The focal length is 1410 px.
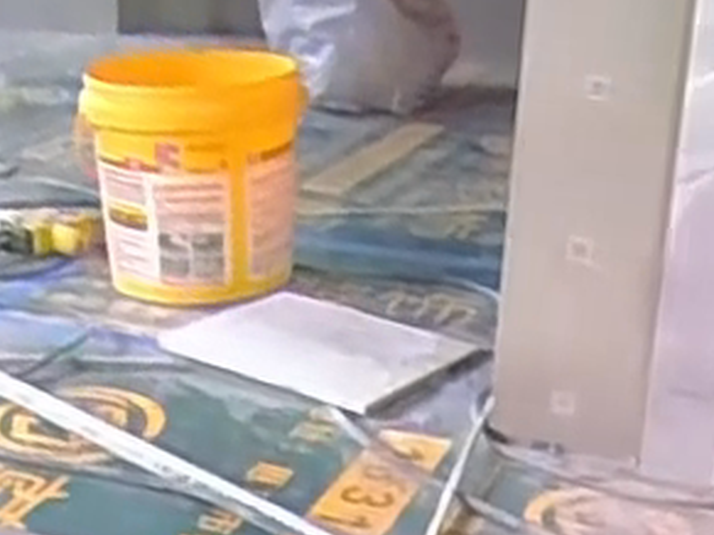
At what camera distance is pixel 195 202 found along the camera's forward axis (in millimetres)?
1532

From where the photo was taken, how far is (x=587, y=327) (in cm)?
123.9

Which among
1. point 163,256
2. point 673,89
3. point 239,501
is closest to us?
point 239,501

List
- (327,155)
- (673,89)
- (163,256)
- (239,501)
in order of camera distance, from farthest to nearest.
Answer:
(327,155), (163,256), (673,89), (239,501)

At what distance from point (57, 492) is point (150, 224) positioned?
0.493 m

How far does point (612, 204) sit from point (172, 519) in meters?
0.448

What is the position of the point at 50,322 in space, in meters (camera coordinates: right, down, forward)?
(-0.333, 0.060, 1.519)

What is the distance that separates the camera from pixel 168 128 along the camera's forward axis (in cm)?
152.8

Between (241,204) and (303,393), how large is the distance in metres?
0.302

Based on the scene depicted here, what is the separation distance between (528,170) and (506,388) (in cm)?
20.6

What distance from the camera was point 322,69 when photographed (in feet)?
8.654

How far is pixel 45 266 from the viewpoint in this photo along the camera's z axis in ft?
5.578

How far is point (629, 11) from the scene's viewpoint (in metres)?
1.164

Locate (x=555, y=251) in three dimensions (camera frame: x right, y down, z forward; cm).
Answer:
(16.8, -1.3, 120.7)

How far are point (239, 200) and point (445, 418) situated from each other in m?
0.401

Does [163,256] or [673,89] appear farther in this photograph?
[163,256]

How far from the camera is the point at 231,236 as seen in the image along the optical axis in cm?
155.4

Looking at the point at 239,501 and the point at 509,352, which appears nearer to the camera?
the point at 239,501

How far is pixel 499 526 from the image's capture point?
3.544ft

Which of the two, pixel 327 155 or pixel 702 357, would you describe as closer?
pixel 702 357

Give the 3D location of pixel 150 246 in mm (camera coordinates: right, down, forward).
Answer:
(-229, -23, 1557)

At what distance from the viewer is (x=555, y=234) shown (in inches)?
47.29

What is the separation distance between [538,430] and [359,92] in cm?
146.5
